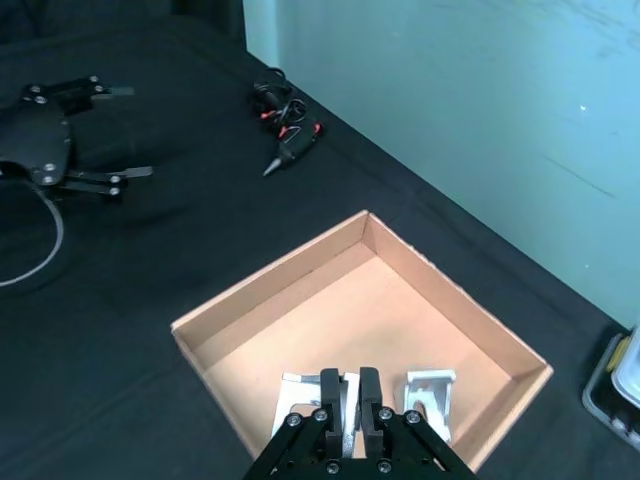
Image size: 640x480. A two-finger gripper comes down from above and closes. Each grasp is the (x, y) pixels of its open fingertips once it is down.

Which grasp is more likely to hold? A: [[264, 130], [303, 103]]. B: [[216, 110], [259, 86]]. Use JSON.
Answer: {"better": "A", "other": "misses"}

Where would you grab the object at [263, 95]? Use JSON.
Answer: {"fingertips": [[268, 138], [313, 111]]}

